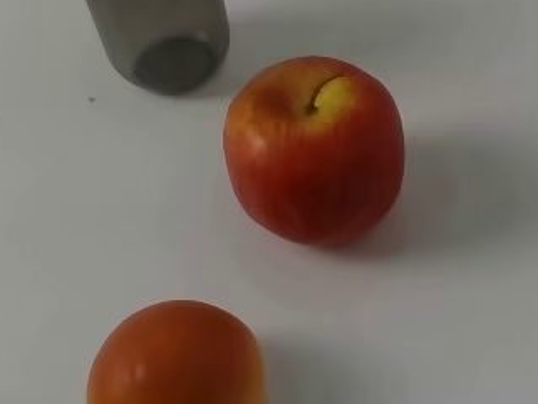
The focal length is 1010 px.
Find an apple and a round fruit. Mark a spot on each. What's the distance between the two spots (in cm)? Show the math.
Apple: pixel (314, 141), depth ≈ 40.5 cm
Round fruit: pixel (176, 378), depth ≈ 35.8 cm
Offset across the image ≈ 9.7 cm
Depth offset = 40.5 - 35.8 = 4.7 cm
Total distance = √(offset across the image² + depth offset²) = √(9.7² + 4.7²) = 10.8 cm
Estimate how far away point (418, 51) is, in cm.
53.6
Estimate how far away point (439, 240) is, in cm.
45.3
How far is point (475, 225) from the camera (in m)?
0.458
